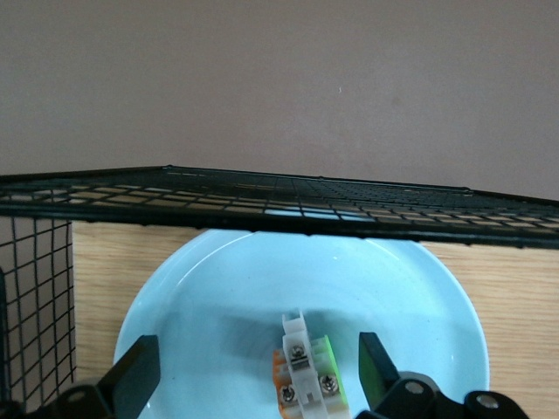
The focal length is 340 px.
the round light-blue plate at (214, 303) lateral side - Left.
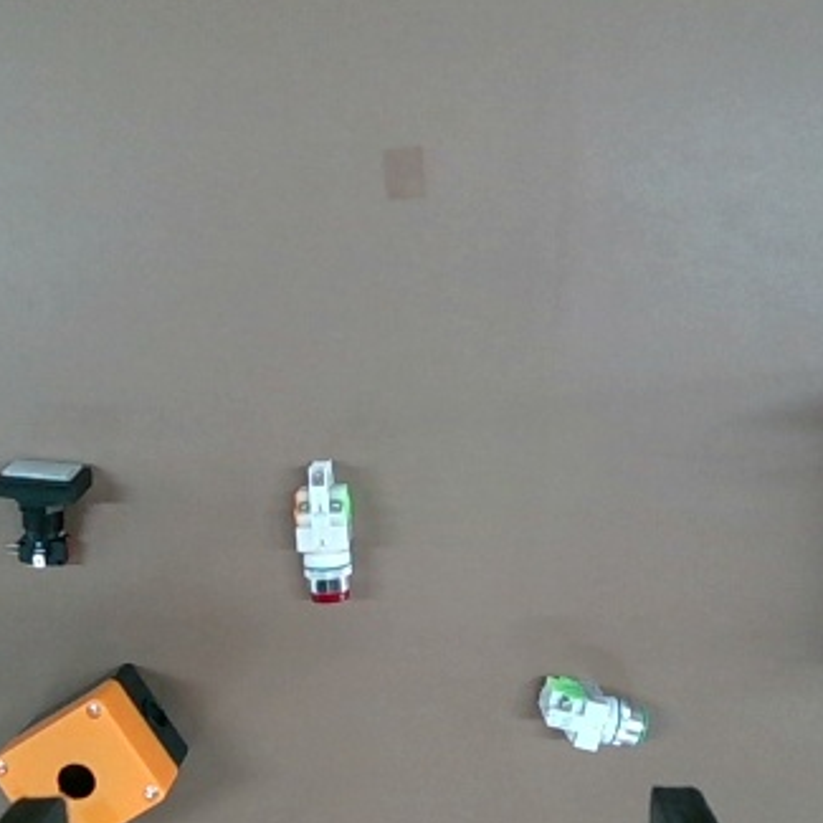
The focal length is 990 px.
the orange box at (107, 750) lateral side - Left.
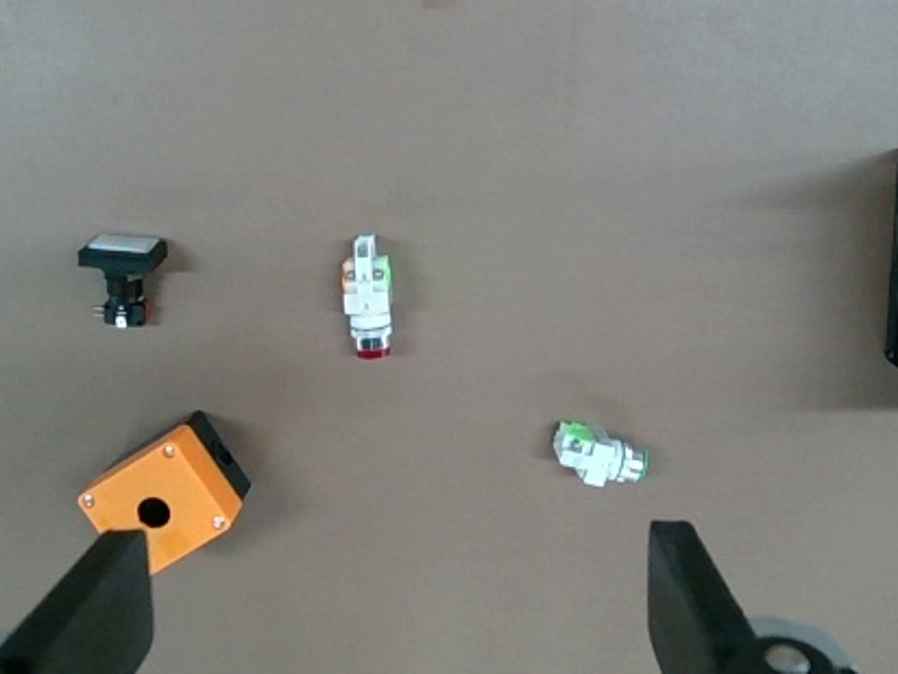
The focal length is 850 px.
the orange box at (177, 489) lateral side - Left.
